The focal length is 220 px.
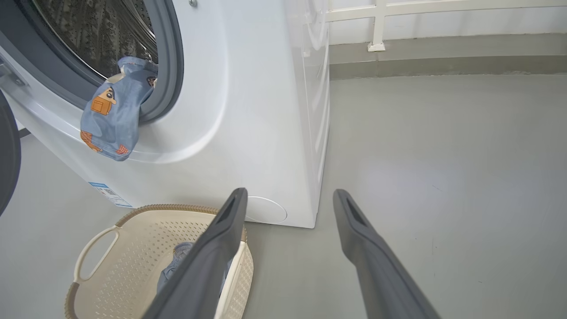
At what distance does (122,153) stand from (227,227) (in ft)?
1.165

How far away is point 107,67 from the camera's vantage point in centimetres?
40.8

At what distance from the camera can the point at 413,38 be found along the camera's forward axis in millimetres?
947

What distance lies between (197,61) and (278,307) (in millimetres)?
407

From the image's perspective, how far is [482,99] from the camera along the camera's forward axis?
2.244 ft

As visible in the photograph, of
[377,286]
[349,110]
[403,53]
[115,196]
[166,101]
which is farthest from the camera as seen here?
[403,53]

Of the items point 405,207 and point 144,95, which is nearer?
point 144,95

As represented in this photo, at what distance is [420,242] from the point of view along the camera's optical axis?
1.367 feet

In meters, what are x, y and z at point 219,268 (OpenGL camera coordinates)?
(-0.020, -0.035, -0.070)

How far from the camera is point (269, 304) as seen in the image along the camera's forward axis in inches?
15.34

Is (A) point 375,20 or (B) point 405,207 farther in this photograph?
(A) point 375,20

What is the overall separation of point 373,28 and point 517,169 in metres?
0.680

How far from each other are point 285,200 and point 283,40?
0.267 metres

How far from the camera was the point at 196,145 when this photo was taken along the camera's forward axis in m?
0.348

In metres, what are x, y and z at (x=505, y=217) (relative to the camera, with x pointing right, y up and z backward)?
(0.442, -0.116, -0.416)

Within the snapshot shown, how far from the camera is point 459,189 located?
0.479 m

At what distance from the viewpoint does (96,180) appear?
508 mm

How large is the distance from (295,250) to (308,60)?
14.02 inches

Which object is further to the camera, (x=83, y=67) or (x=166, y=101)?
(x=83, y=67)

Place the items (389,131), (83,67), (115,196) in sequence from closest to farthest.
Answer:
(83,67)
(115,196)
(389,131)

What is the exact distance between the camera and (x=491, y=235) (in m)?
0.400

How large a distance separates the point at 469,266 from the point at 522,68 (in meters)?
0.826

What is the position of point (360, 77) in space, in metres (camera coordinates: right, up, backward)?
(0.322, 0.337, -0.902)
